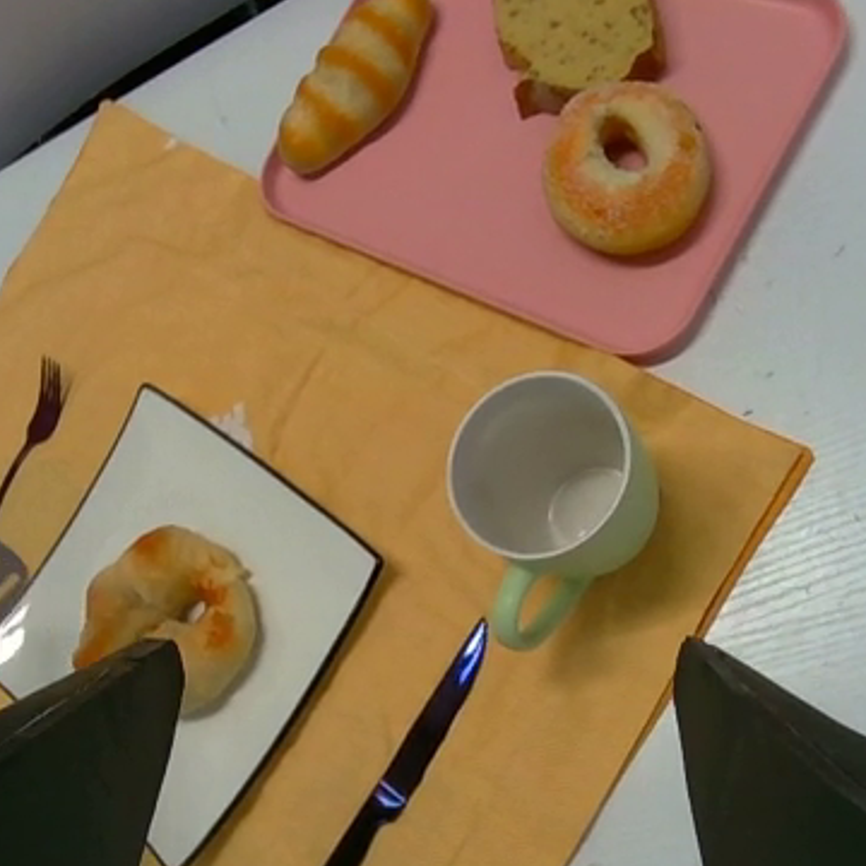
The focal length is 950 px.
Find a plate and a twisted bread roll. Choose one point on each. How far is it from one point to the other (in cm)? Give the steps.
Plate: pixel (179, 472), depth ~ 58.1 cm
Twisted bread roll: pixel (354, 87), depth ~ 55.8 cm
Gap in the image plane ~ 25.3 cm
Depth gap = 58.1 - 55.8 = 2.3 cm
Distance = sqrt(gap in the image plane**2 + depth gap**2) = sqrt(25.3**2 + 2.3**2) = 25.4 cm
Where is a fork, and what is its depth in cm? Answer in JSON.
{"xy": [49, 400], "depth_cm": 65.1}
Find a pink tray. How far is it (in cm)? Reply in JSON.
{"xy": [441, 198], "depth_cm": 55.6}
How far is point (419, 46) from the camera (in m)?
0.57
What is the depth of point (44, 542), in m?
0.63
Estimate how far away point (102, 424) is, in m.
0.63
